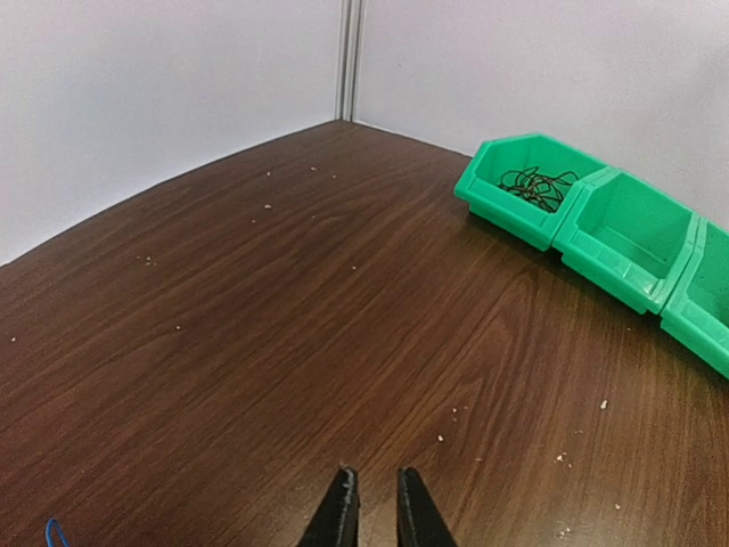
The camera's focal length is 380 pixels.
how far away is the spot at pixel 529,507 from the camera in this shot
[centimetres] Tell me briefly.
17.2 cm.

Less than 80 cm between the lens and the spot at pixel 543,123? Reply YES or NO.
YES

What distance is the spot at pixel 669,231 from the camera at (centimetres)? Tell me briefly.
That's 36.3 cm.

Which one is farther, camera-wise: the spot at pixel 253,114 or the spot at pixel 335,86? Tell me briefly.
Looks like the spot at pixel 335,86.

